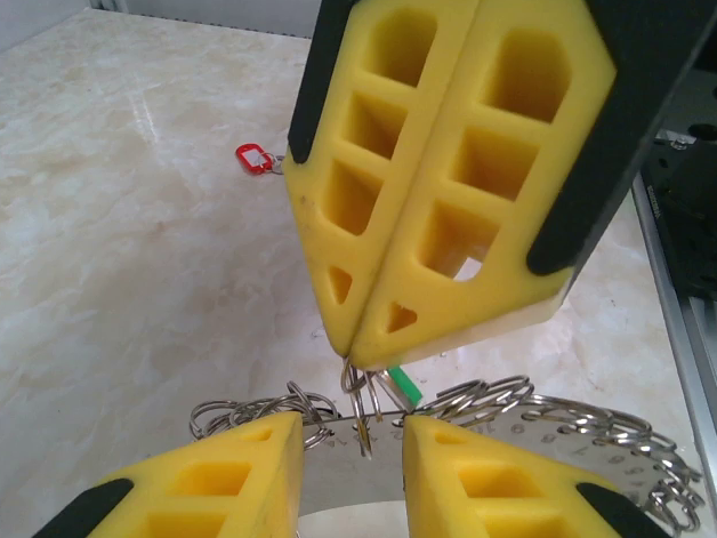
Q1. Find the beige marble table and give the pixel.
A1. (118, 246)

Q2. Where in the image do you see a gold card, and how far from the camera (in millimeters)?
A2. I can't see the gold card here.

